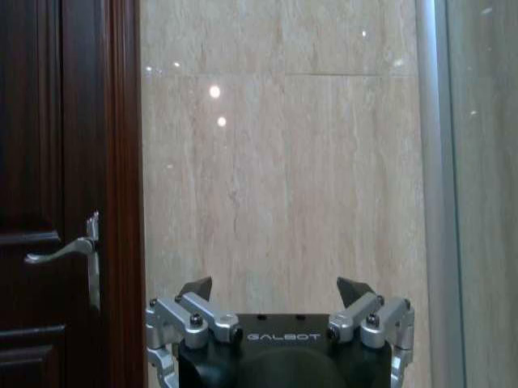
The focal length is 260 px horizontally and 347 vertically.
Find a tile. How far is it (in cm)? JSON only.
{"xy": [333, 36], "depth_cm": 48.3}
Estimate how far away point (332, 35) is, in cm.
48.3
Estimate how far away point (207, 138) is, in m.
0.45
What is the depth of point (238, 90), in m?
0.46
